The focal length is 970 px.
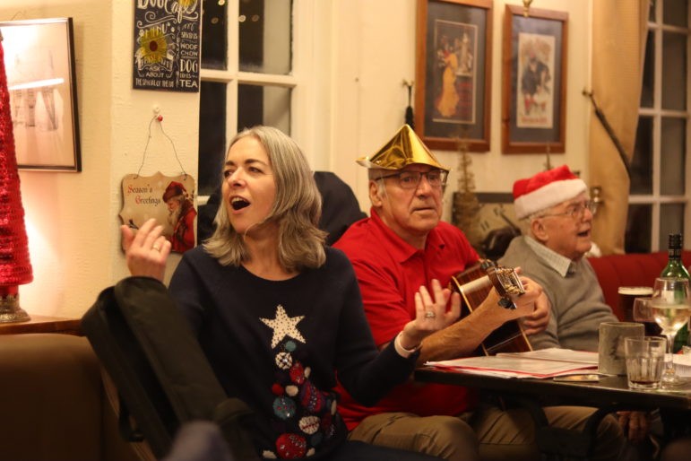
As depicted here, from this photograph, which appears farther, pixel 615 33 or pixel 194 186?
pixel 615 33

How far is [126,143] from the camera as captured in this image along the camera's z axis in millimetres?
2881

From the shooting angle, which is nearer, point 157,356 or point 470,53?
point 157,356

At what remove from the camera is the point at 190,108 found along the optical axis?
3049mm

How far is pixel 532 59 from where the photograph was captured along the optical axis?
15.9ft

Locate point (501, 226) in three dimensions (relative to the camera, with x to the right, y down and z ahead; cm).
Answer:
(75, -2, 462)

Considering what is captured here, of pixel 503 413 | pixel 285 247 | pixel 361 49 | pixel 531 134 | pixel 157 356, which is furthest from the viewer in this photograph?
pixel 531 134

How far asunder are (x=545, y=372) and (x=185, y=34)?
1493 millimetres

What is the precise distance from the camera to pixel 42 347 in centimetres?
234

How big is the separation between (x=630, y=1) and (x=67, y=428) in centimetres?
384

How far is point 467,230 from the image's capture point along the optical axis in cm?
439

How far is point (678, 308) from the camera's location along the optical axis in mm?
2785

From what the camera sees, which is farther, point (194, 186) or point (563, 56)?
point (563, 56)

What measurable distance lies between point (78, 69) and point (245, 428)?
1.37 m

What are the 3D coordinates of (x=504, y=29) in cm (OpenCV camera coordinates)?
(77, -98, 471)

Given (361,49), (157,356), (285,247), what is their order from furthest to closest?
(361,49)
(285,247)
(157,356)

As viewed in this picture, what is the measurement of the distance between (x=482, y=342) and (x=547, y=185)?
1.07 m

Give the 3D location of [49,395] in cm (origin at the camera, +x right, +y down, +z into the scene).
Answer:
(-71, 40, 232)

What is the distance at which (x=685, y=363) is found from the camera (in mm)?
2742

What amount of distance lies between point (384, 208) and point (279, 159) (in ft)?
2.34

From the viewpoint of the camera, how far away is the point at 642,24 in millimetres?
5113

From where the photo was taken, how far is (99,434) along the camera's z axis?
7.94 feet

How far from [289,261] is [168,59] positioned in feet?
2.63
